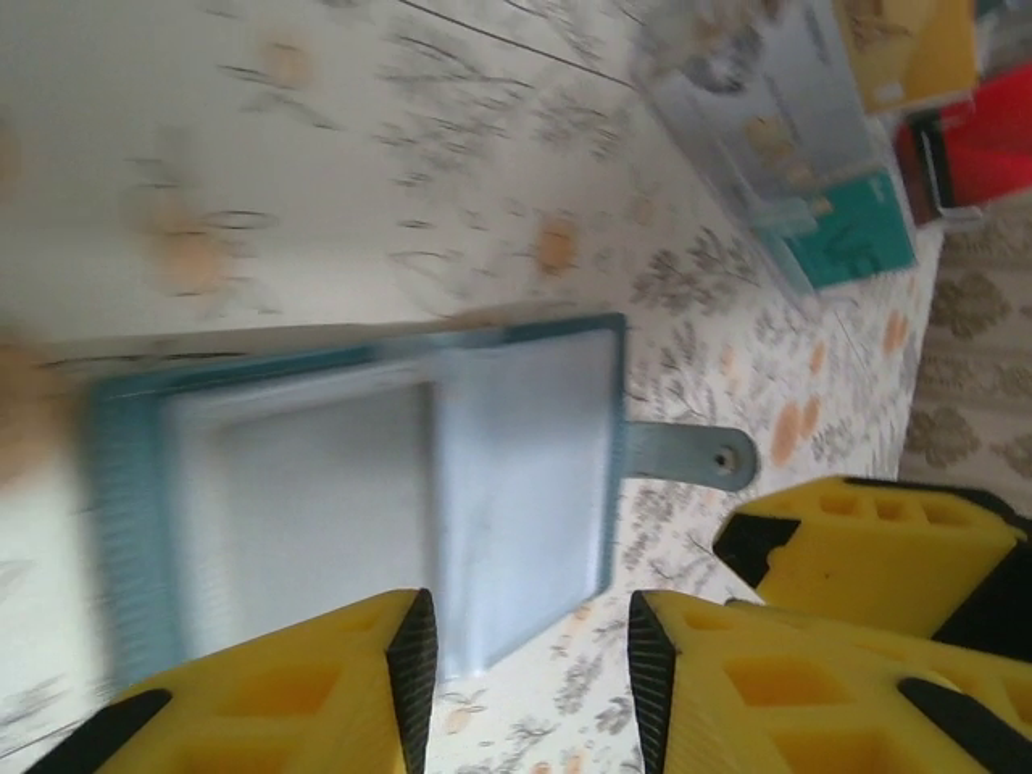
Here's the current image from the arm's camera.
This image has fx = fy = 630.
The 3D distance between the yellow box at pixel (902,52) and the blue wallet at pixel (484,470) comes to 19.9 centimeters.
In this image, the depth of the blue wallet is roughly 16.7 centimeters.
